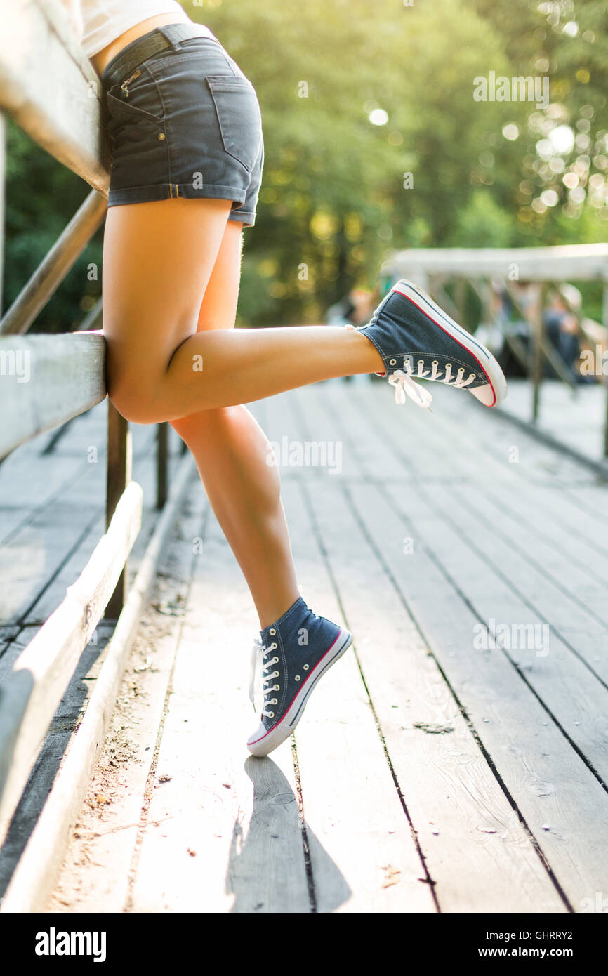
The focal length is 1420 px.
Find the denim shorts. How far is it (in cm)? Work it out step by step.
Pixel: (184, 127)
Edges: (140, 39), (244, 225)
Size in pixels = √((244 − 140)² + (225 − 39)²) = 213 px
Real size ≈ 30.9 cm
Depth = focal length × real size / size in pixels = 1420 × 30.9 / 213 = 206.0 cm
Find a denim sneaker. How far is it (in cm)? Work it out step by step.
Pixel: (292, 670)
Edges: (255, 755), (313, 614)
Size in pixels = √((313 − 255)² + (755 − 614)²) = 152 px
Real size ≈ 24.4 cm
Depth = focal length × real size / size in pixels = 1420 × 24.4 / 152 = 227.9 cm
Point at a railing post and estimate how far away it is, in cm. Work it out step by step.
Pixel: (115, 491)
Edges: (111, 403), (115, 618)
Size in pixels = √((115 − 111)² + (618 − 403)²) = 215 px
Real size ≈ 42.0 cm
Depth = focal length × real size / size in pixels = 1420 × 42.0 / 215 = 277.4 cm
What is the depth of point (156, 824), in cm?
207.2
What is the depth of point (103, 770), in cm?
222.3
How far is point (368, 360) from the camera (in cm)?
216.2
